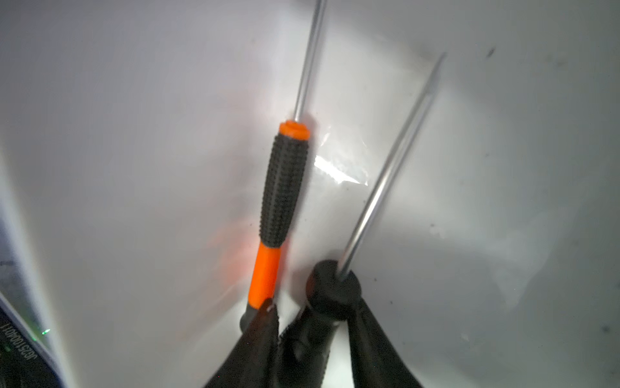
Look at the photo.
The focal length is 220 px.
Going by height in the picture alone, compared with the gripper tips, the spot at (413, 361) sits lower.
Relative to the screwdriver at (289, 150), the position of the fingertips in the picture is lower.
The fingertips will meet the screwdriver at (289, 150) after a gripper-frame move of 0.8 cm to the left, 6.4 cm up and 1.4 cm forward.
